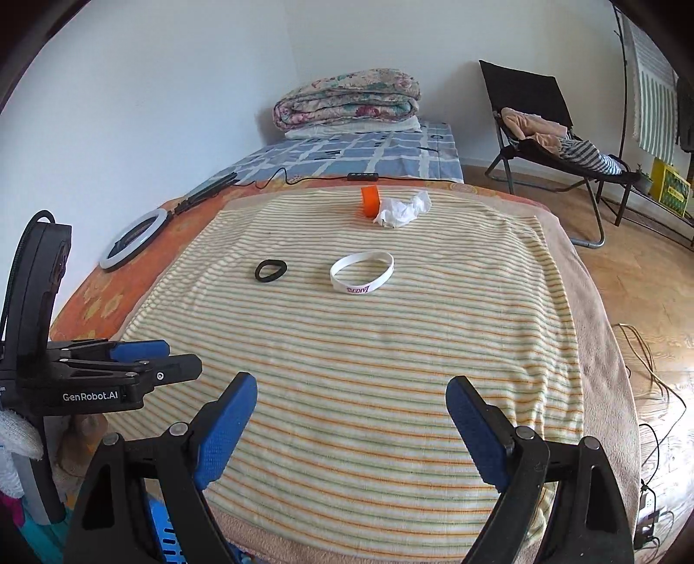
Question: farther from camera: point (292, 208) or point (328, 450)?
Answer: point (292, 208)

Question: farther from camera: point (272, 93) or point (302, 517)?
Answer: point (272, 93)

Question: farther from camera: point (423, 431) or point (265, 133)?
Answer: point (265, 133)

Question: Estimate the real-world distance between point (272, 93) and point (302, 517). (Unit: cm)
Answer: roughly 178.2 cm

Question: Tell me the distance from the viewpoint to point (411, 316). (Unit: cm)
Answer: roughly 25.2 cm

